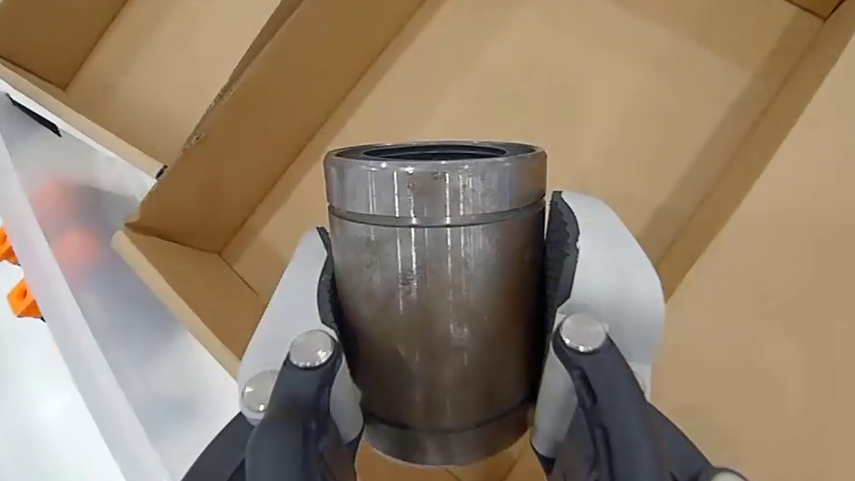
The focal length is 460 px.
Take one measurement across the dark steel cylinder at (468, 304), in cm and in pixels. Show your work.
Physical size ≈ 4.6 cm
Edge pixels: (338, 304), (542, 304)
Size in pixels = 542 - 338 = 204 px
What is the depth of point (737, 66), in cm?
24.1
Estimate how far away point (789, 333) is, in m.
0.152
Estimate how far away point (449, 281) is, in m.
0.094
